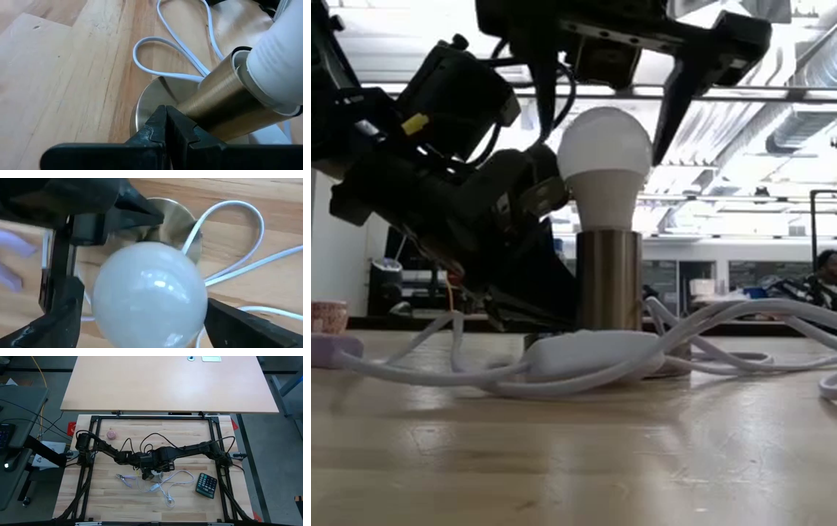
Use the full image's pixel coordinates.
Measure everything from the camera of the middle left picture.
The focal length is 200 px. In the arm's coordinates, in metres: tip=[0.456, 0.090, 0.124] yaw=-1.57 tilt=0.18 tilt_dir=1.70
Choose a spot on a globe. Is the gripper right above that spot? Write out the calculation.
Globe: at (146, 297)
Going straight down, the gripper lands at: (141, 306)
Error right in the picture ≈ 0.002 m
Error up in the picture ≈ 0.013 m
Picture right, in the arm's axes = (cos(yaw), sin(yaw)) = (cos(-1.57), sin(-1.57)) = (0.001, -1.000)
Picture up, in the arm's axes = (-sin(yaw), cos(yaw)) = (1.000, 0.001)
Move = error right × picture right + error up × picture up = 0.002 × (0.001, -1.000) + 0.013 × (1.000, 0.001) = (0.013, -0.002) m
New position = tip + move = (0.456, 0.090) + (0.013, -0.002) = (0.469, 0.088) m
Length of the move = √(0.013² + (-0.002)²) = 0.013 m
Lined up (within 0.02 m)? 0.013 < 0.02, so yes
